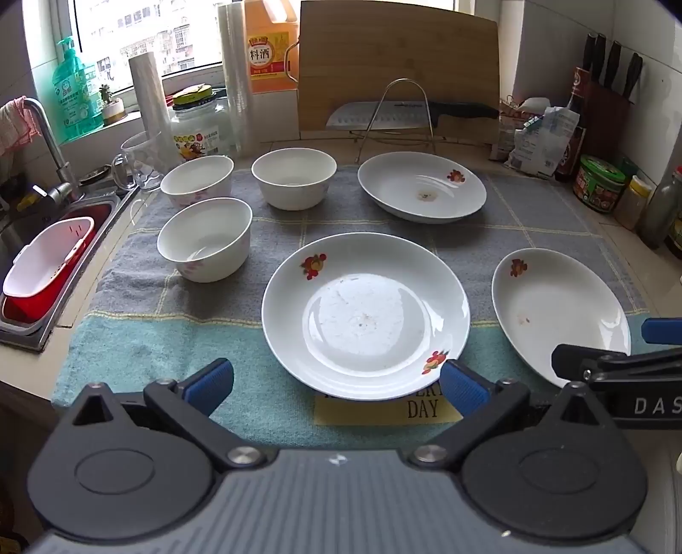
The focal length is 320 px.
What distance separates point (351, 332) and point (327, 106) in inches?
14.95

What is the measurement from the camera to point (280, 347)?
0.804ft

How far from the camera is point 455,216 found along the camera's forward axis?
35.1 centimetres

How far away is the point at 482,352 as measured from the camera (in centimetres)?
26.5

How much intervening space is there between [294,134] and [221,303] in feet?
1.37

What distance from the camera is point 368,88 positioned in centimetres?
44.5

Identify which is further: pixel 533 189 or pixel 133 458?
pixel 533 189

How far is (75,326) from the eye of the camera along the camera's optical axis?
28.6 cm

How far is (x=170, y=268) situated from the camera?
1.103 feet

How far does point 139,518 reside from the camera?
0.112 feet

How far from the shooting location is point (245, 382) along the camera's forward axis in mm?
250

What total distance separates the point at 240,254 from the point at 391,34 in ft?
1.43

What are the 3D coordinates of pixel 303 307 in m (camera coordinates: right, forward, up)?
(-0.032, 0.294, -0.021)

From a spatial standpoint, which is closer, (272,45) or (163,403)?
(163,403)

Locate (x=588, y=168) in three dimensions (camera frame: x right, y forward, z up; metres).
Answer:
(0.454, 0.415, 0.210)

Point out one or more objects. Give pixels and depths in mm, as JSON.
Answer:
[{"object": "sink", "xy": [105, 218], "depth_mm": 452}]

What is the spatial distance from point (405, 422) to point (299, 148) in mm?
374
